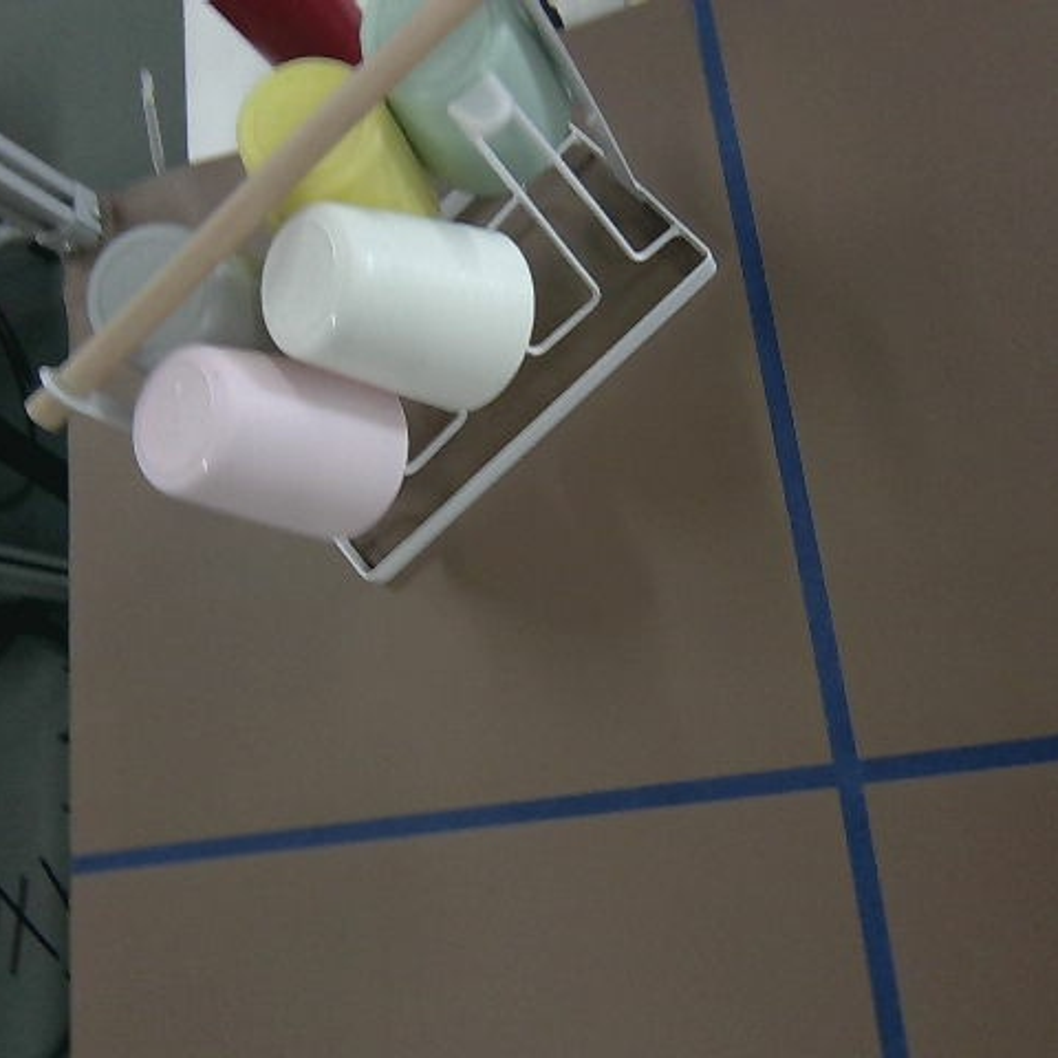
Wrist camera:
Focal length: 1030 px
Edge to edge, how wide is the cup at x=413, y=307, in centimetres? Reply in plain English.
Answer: To fit around the cup at x=413, y=307, the fingers should spread 6.3 centimetres.
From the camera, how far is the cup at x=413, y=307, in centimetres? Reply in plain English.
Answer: From the viewpoint of this photo, the cup at x=413, y=307 is 37.1 centimetres away.
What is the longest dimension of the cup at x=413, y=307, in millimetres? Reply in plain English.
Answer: In the real world, the longest dimension of the cup at x=413, y=307 is about 101 millimetres.
